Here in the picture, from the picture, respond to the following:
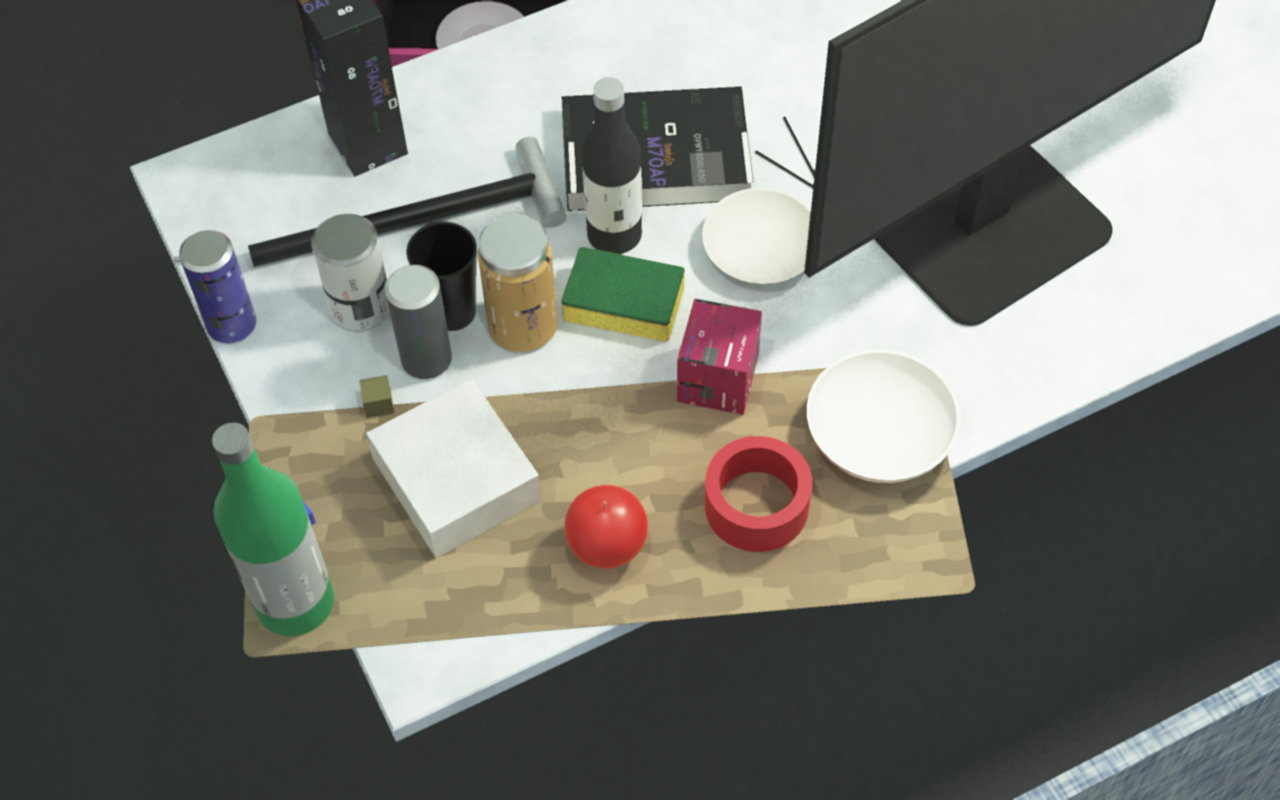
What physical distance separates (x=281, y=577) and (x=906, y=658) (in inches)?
41.33

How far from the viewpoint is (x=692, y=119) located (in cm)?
202.8

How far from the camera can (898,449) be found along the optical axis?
6.008 feet

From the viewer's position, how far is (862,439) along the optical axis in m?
1.838

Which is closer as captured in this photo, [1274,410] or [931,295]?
[931,295]

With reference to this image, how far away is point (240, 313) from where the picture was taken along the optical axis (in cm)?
188.0

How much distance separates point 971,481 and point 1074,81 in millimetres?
854

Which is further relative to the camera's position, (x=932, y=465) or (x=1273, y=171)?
(x=1273, y=171)

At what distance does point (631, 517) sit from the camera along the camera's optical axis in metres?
1.723

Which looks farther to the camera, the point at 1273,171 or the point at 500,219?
the point at 1273,171

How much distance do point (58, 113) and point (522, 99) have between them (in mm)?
1178

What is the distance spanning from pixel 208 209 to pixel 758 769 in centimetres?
98.1

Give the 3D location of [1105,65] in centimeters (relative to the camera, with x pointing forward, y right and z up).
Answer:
(184.2, 46.7, 33.5)

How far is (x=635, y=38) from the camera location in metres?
2.137

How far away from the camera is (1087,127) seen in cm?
205.6

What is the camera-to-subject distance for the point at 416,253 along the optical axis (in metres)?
1.866

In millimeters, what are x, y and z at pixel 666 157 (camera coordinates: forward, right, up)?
(2000, 29, 264)

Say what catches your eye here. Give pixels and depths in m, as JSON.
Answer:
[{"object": "monitor", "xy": [971, 129], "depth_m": 1.766}]
